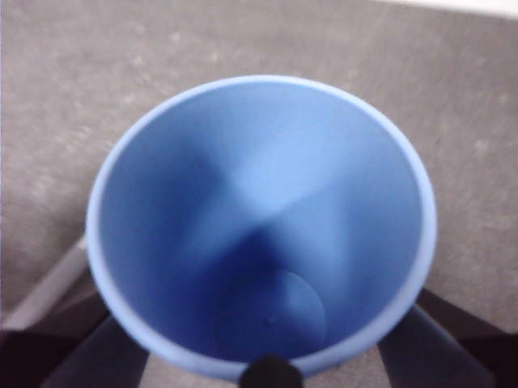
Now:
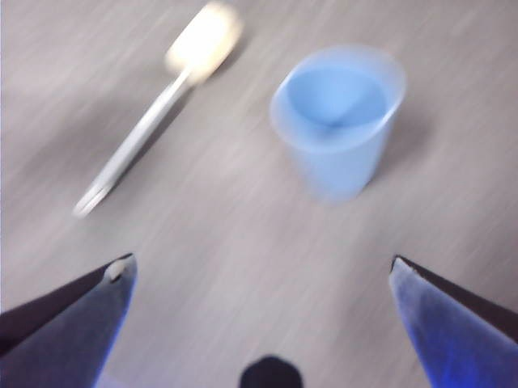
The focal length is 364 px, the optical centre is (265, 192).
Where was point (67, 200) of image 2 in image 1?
out of view
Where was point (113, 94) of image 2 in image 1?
[36, 205]
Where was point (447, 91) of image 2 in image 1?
[473, 242]
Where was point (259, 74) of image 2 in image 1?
hidden
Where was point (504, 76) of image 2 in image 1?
out of view
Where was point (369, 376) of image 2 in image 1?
out of view
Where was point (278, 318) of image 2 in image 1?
out of view
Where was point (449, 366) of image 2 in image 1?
on the gripper
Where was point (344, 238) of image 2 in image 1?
out of view
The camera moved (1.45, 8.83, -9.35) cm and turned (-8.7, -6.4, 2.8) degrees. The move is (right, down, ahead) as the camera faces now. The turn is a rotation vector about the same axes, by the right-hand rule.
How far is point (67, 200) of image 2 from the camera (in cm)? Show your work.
Same point in image 1: out of view, so can't triangulate
Depth ≈ 38.6 cm
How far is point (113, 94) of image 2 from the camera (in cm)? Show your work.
Same point in image 1: (36, 205)
Lens distortion: small
Without the rotation = (36, 205) rotated by (8.7, 6.4, -2.8) degrees = (88, 160)
Parallax in y = 160 − 94 = 66 px
Pixels from centre = 160 − 192 = -32 px
Depth = (focal length × move down − pixels from centre × move ahead) ÷ parallax = (364 × 8.83 − (-32) × (-9.35)) ÷ 66 = (3214.12 − 299.2) ÷ 66 = 2914.92 ÷ 66 = 44.2 cm
